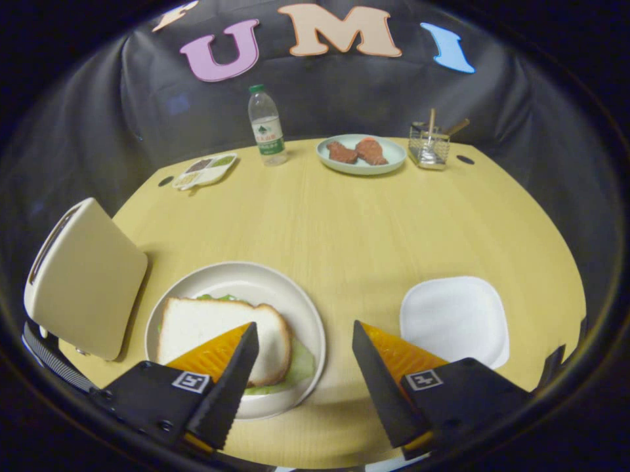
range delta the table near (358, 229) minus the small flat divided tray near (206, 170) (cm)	-18.8
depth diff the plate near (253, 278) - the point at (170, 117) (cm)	-33.0
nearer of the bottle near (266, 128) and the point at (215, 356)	point at (215, 356)
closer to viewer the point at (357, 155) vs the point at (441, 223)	point at (441, 223)
